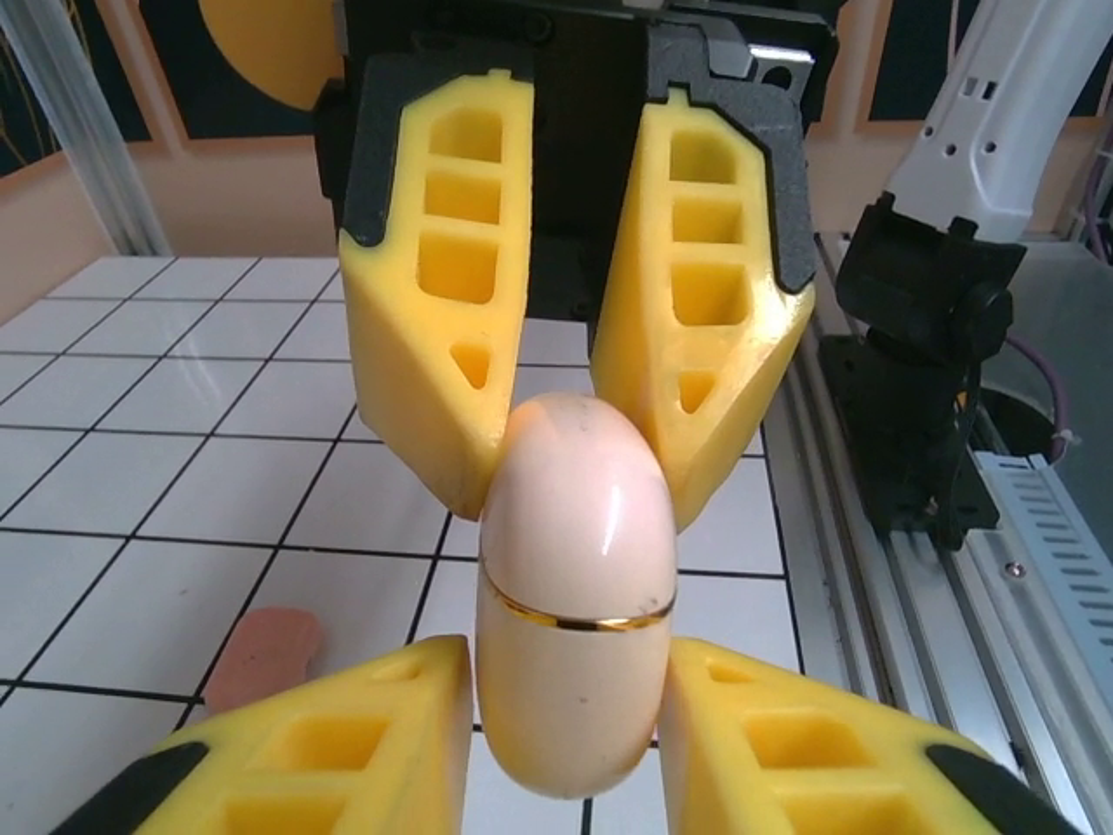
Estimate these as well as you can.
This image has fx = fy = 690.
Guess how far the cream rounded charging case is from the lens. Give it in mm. ~73mm.
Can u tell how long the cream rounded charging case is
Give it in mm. ~47mm.
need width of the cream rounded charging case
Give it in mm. ~22mm.
